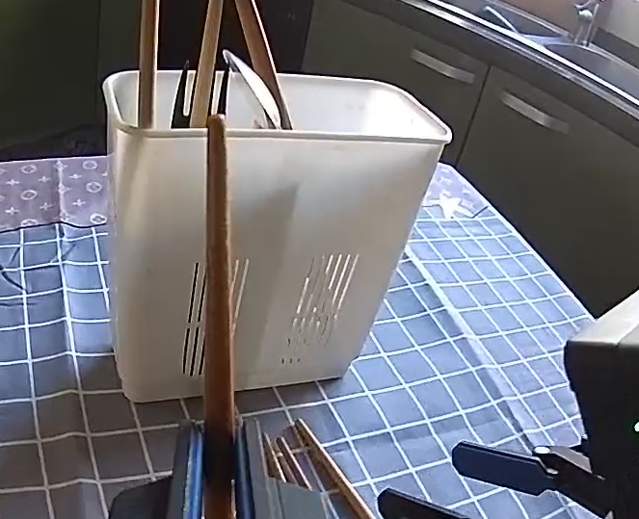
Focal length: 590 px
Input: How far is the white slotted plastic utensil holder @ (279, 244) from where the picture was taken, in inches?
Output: 10 inches
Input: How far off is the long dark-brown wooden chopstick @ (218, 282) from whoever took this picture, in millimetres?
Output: 118 millimetres
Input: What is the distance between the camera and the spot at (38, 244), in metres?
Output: 0.37 metres
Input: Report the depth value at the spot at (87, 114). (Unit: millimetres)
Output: 1870 millimetres
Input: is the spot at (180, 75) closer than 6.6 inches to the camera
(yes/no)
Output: no
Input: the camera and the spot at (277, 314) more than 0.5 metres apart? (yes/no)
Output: no
